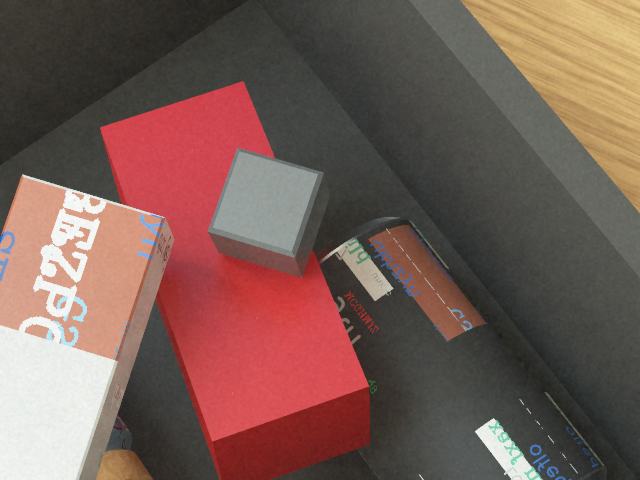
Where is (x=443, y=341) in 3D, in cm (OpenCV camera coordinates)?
(4.2, 3.5, 58.1)

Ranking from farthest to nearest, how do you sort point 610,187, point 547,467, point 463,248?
point 463,248, point 547,467, point 610,187

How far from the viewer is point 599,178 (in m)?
0.488

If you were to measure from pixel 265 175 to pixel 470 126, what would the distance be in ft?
0.222

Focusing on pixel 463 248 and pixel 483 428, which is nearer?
pixel 483 428

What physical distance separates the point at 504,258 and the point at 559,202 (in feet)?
0.328

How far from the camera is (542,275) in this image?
0.568m

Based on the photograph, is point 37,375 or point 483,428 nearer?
point 37,375

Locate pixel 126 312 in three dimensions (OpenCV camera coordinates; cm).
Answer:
(-5.7, 2.1, 49.5)

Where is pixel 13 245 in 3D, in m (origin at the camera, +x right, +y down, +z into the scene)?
(-0.090, 0.002, 0.498)

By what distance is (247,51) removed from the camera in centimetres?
69.1

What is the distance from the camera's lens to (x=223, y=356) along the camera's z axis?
52.8 cm

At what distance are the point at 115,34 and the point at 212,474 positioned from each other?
172mm

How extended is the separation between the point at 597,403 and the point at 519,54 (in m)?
0.157

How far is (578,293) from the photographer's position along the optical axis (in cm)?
54.3

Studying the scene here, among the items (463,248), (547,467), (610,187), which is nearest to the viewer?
(610,187)

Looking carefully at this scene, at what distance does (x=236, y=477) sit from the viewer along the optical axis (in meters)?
0.548

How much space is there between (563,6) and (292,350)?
23.6 cm

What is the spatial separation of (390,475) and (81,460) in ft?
0.449

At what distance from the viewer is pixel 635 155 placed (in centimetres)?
67.1

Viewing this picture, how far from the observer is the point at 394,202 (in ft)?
2.187

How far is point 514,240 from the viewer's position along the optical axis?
57.2 centimetres
